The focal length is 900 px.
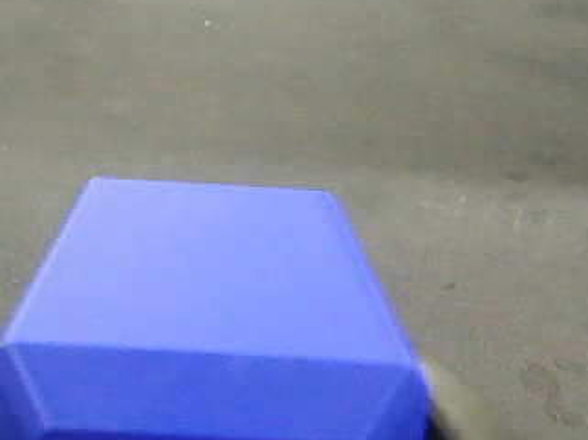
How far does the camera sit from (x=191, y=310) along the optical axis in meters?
0.10

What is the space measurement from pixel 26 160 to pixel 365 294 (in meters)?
0.58

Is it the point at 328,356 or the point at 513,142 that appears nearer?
the point at 328,356

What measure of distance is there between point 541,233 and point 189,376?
1.812 ft

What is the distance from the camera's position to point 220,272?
0.11 m

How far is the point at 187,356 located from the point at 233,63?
0.75 m

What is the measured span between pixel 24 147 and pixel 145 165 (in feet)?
0.31

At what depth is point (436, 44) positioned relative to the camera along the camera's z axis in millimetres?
877

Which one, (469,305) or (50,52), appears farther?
(50,52)

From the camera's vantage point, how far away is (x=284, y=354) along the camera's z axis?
0.09m

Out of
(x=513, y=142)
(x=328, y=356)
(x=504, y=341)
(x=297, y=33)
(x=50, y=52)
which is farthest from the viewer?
(x=297, y=33)

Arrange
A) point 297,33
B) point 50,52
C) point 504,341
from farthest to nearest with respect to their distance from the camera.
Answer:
point 297,33, point 50,52, point 504,341

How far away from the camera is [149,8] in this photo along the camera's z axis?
923mm

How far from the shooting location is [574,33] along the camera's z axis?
2.991ft

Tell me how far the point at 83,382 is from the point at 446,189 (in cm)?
58.2

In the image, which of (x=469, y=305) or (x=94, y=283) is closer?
(x=94, y=283)

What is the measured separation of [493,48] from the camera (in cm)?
87.4

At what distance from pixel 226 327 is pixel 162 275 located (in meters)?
0.01

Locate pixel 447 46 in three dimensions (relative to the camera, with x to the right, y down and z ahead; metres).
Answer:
(0.145, -0.165, 0.874)

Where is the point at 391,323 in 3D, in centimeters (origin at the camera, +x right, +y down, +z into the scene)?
(1.1, 1.2, 10.5)

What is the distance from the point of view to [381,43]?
0.88m

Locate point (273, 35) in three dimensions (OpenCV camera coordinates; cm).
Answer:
(-1.9, -18.0, 88.0)

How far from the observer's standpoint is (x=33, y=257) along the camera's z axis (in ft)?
1.81
